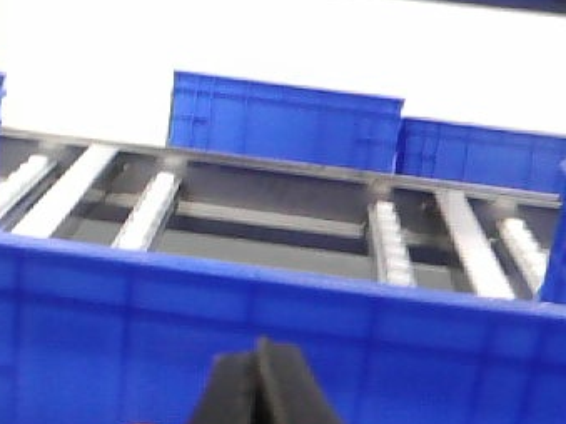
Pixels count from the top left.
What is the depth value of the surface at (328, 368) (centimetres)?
That's 45.7 centimetres.
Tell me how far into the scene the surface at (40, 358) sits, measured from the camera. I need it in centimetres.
Estimated at 46.3 centimetres.
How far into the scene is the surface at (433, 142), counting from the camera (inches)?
Around 54.3 inches.
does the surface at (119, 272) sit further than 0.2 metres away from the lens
Yes.
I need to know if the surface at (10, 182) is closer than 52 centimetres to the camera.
No.
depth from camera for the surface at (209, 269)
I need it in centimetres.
Roughly 44.1 centimetres from the viewpoint.
